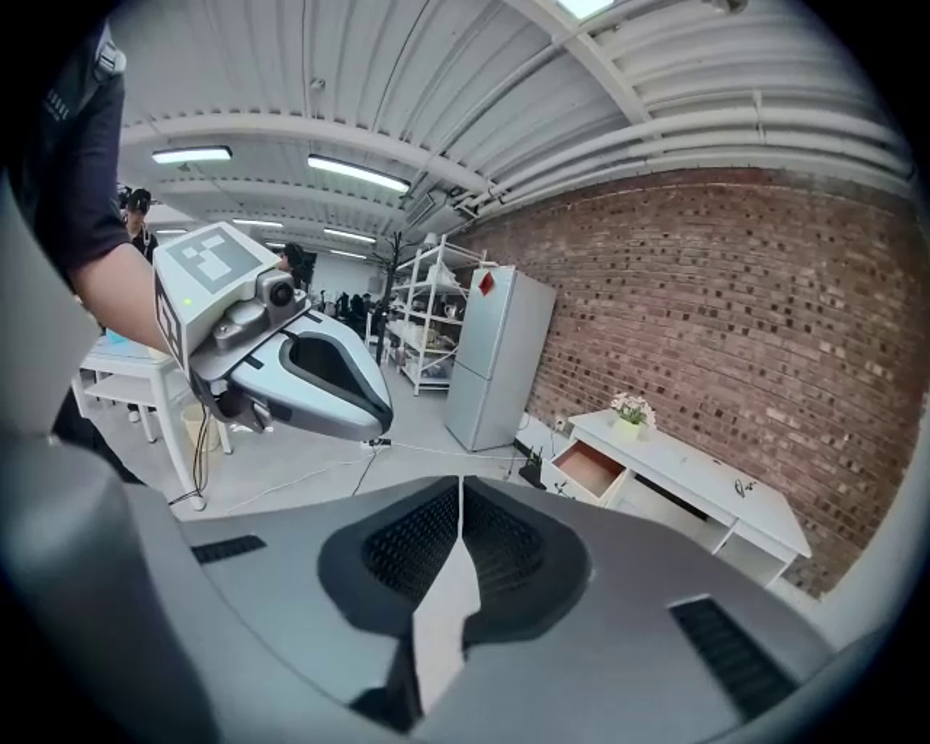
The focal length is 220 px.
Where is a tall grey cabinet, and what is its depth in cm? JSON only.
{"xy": [500, 358], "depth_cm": 166.7}
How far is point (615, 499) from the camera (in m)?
0.912
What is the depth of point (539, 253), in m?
2.026
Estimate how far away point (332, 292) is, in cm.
510.3
